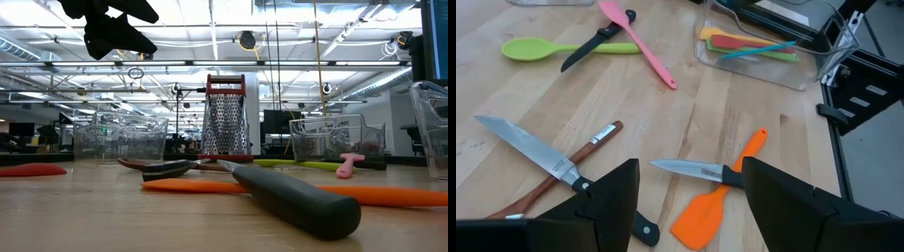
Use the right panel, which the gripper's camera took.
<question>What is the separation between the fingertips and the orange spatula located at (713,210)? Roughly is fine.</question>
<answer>Approximately 7 in.</answer>
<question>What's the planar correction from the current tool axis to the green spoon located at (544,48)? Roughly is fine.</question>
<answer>7 in left and 1 in up.</answer>
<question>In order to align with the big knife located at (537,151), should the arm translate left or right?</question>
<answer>Left.</answer>
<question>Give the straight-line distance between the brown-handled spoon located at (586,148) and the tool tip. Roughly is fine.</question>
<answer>Approximately 7 in.</answer>
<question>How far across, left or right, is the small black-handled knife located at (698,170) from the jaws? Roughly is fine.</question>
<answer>1 in right.</answer>
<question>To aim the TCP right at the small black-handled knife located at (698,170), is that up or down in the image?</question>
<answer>Down.</answer>
